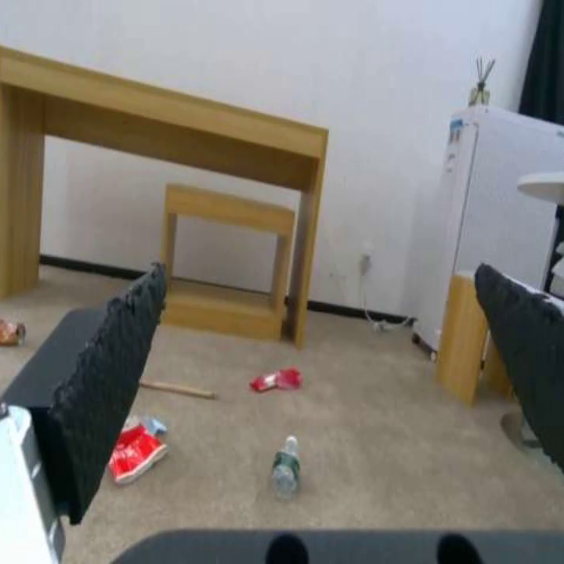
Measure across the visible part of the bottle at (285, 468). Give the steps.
Real size: about 13.8 cm
Endpoints: (285, 439), (285, 495)
Apparent size = 495 - 439 = 56 px
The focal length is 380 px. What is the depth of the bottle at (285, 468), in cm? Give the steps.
Distance from the camera = focal length * real size / apparent size = 380 * 13.8 / 56 = 93.6 cm
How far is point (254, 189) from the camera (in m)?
2.270
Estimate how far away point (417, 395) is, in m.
1.539
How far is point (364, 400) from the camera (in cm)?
140.2
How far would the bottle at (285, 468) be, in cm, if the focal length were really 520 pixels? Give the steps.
Distance from the camera = focal length * real size / apparent size = 520 * 13.8 / 56 = 128.1 cm
